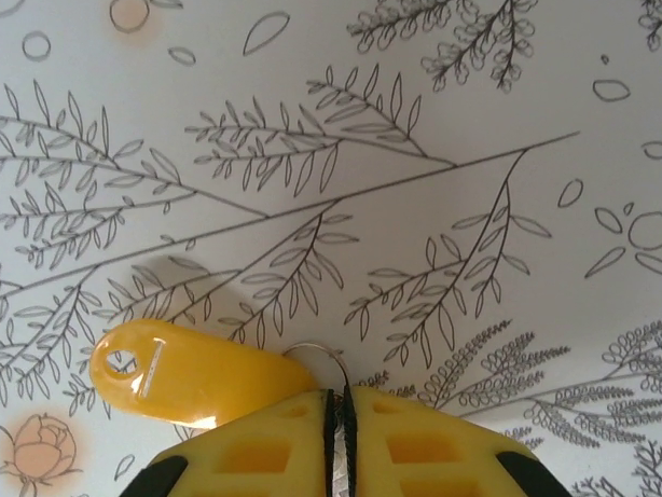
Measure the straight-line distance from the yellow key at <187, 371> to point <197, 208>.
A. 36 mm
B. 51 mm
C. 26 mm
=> A. 36 mm
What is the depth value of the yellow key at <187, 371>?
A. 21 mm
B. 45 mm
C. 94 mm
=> C. 94 mm
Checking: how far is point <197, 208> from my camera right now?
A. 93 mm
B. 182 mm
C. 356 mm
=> A. 93 mm
